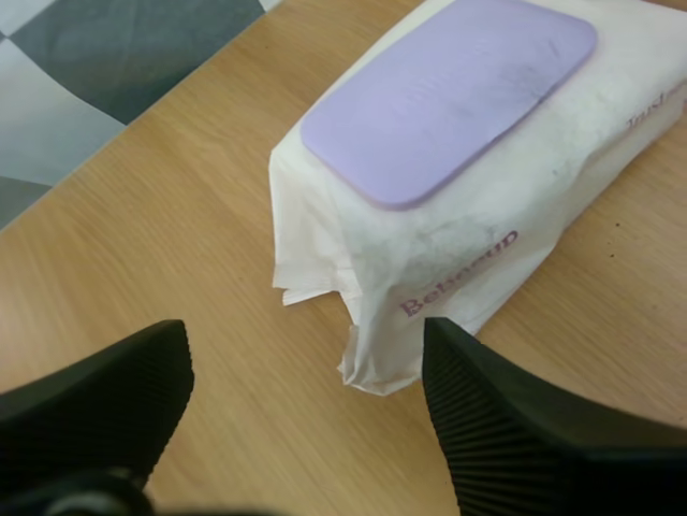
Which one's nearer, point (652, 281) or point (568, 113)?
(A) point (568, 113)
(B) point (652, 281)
(A) point (568, 113)
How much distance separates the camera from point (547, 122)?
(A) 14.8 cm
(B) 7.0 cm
(A) 14.8 cm
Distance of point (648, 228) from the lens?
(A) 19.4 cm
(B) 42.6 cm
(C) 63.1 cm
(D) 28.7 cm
(A) 19.4 cm
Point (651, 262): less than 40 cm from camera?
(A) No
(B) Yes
(B) Yes
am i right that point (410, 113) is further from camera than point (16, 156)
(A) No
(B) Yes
(A) No
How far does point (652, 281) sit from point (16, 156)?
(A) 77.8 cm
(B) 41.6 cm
(B) 41.6 cm
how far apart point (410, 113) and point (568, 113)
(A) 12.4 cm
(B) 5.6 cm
(B) 5.6 cm
